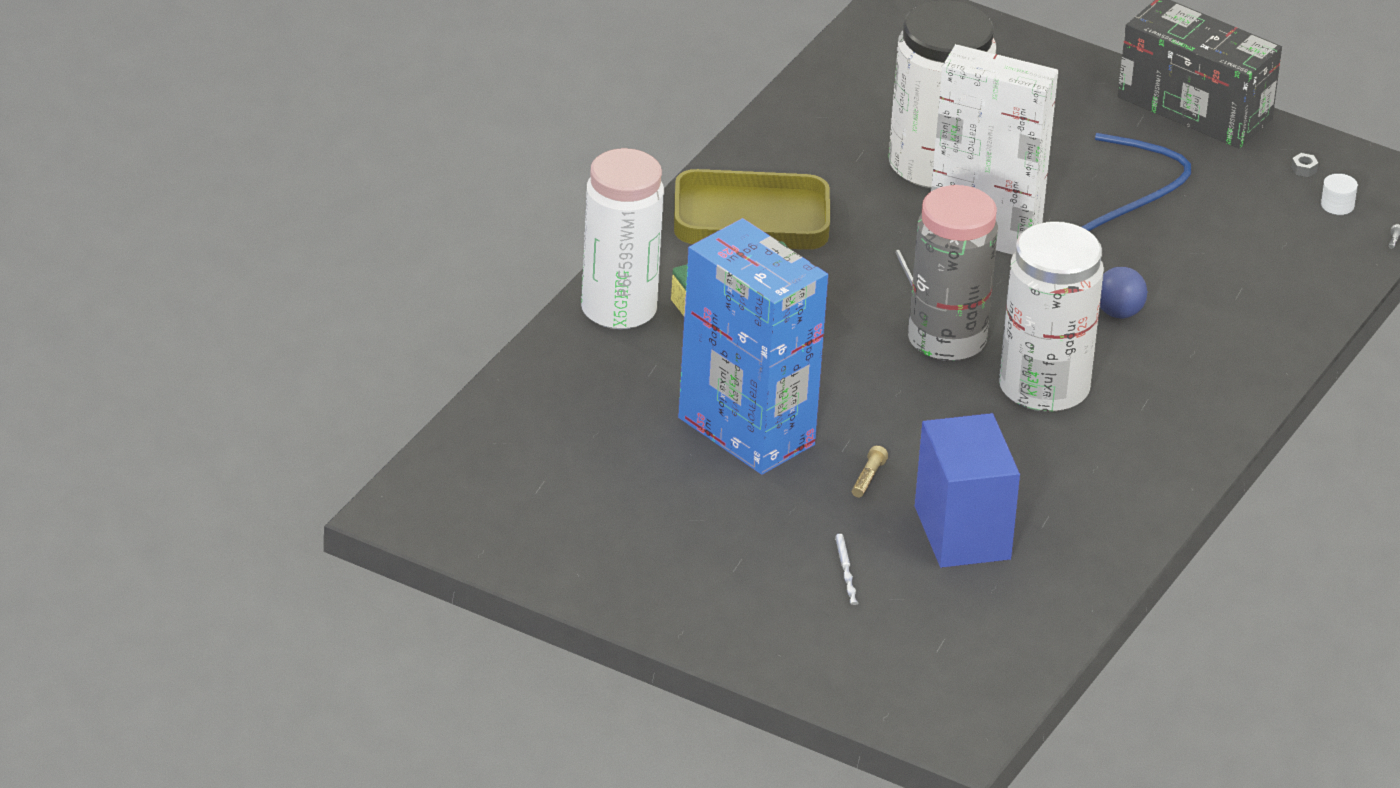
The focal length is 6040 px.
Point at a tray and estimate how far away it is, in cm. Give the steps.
Location: (755, 201)
Edge pixels: (674, 205), (829, 213)
Apparent span = √((829 − 674)² + (213 − 205)²) = 155 px
Actual span ≈ 13.1 cm
Depth = focal length × actual span / apparent span = 6040 × 13.1 / 155 = 510.5 cm
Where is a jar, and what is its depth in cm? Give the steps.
Location: (953, 273)
Edge pixels: (945, 360), (961, 185)
Apparent span = √((961 − 945)² + (360 − 185)²) = 176 px
Actual span ≈ 14.8 cm
Depth = focal length × actual span / apparent span = 6040 × 14.8 / 176 = 507.9 cm
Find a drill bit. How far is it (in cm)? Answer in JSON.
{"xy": [846, 567], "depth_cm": 473.3}
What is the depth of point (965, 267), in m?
4.895
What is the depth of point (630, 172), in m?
4.898
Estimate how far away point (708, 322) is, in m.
4.799
